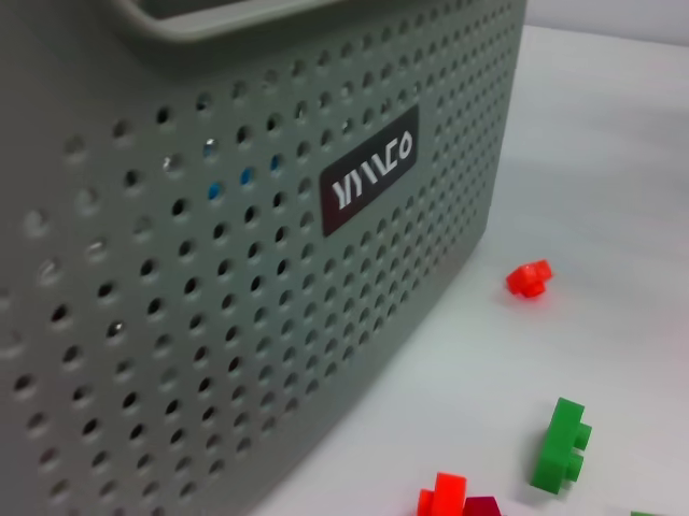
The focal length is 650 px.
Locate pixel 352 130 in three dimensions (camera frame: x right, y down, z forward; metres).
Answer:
(0.004, -0.037, 0.184)

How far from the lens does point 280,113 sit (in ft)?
0.511

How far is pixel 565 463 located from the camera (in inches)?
8.60

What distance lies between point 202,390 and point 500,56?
0.633 feet

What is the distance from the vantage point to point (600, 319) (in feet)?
1.020

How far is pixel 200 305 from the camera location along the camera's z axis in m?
0.155

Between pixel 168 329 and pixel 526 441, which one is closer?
pixel 168 329

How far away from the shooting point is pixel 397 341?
0.883 feet

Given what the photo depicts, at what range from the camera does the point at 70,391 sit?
0.133m

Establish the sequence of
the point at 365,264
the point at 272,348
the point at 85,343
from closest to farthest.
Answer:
the point at 85,343 < the point at 272,348 < the point at 365,264

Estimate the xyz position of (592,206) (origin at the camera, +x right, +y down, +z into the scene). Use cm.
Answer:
(15.8, -3.4, 41.0)

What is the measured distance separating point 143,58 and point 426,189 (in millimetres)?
143

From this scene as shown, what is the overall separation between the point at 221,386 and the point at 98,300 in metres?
0.051

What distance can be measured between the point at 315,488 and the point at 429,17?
16.0 centimetres

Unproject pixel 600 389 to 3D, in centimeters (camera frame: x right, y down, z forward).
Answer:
(10.7, 5.2, 27.1)

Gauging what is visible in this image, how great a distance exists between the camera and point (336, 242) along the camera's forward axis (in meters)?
0.195

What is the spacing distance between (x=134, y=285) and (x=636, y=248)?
1.017 feet

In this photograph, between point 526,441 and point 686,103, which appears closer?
point 526,441

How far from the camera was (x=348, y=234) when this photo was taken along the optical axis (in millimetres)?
200

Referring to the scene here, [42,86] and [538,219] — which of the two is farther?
[538,219]

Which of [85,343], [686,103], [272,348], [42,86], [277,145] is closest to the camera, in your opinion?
[42,86]

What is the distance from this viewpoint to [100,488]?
0.150 metres

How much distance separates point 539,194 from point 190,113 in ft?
1.090
